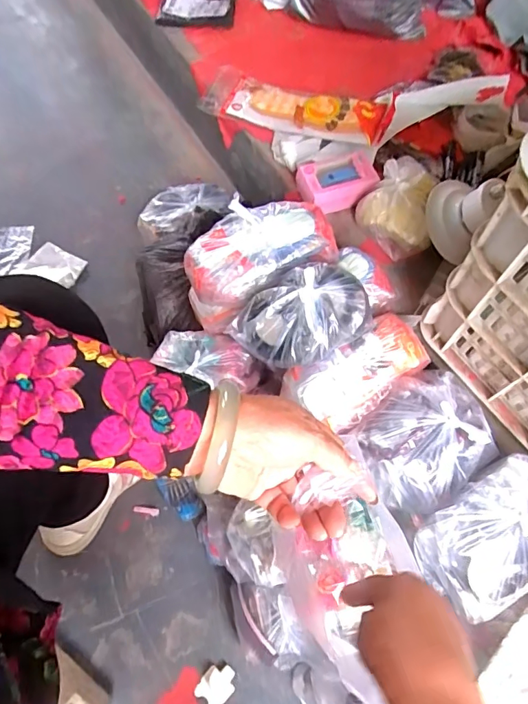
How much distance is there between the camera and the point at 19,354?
10.53 inches

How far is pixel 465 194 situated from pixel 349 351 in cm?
28.6

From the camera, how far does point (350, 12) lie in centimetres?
81.8

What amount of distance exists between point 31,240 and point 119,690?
809 mm

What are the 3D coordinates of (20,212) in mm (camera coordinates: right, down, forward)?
(-558, -321, 1054)

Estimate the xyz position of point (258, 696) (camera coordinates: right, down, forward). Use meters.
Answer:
(-0.008, 0.459, 0.611)

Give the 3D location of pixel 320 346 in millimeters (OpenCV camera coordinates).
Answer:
(66, -6, 544)

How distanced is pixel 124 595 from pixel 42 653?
31.4cm

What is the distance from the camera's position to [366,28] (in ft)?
2.737

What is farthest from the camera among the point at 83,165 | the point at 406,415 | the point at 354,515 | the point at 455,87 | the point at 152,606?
the point at 83,165

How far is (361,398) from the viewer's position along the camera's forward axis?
0.553 metres

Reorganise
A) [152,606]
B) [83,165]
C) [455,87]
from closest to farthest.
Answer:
[152,606] < [455,87] < [83,165]

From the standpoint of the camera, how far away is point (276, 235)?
583 millimetres

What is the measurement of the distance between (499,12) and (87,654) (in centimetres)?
125.7

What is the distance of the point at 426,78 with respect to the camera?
2.583 feet

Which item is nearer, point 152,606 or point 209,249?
point 209,249

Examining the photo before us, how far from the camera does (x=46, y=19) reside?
1326 mm

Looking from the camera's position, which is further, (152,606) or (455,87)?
(455,87)

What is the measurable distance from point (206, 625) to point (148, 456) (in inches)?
19.01

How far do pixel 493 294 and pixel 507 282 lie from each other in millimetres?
38

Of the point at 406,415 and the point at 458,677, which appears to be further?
the point at 406,415

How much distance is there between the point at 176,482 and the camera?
0.684m

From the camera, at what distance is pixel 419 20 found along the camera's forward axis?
0.869 metres
